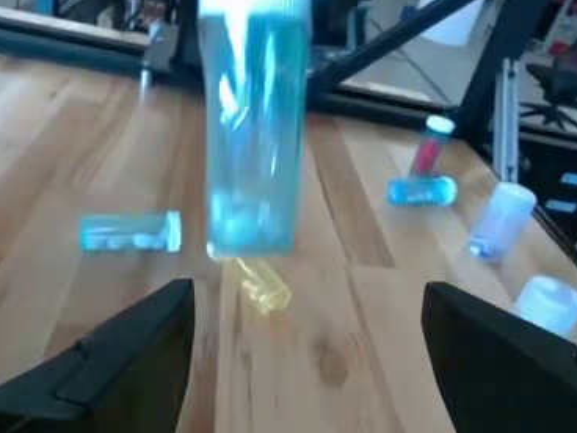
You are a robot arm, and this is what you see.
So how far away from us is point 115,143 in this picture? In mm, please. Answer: 450 mm
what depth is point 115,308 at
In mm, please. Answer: 288 mm
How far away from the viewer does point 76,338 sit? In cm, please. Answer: 26.3 cm
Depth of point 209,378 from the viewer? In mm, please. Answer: 263 mm
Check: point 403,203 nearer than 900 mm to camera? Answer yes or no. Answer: Yes
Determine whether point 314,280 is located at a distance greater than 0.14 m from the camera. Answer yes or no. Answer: Yes
